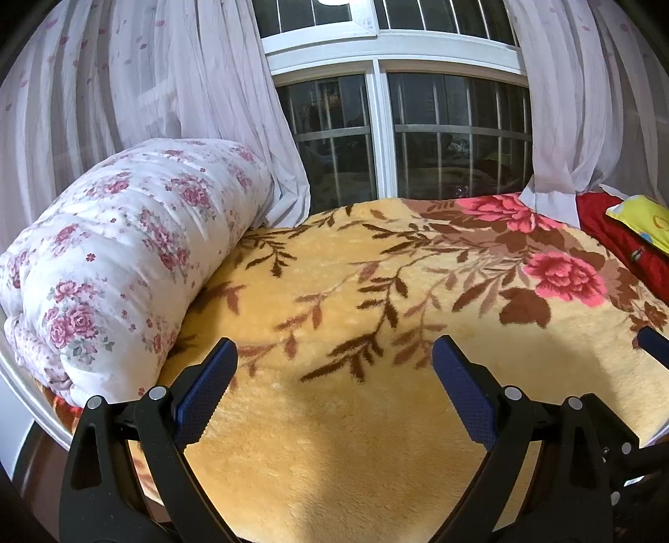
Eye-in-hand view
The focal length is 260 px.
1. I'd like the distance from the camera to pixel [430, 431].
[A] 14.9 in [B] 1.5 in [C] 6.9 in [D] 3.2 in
C
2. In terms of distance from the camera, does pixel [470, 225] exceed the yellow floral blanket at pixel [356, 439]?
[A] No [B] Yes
B
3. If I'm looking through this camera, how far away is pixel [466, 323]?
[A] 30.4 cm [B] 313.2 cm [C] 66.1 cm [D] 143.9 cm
A
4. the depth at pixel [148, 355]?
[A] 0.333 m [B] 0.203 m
B
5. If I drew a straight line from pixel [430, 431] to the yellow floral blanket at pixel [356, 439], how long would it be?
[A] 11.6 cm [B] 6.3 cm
B
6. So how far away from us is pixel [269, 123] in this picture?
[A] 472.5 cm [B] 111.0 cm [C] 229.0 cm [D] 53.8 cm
D
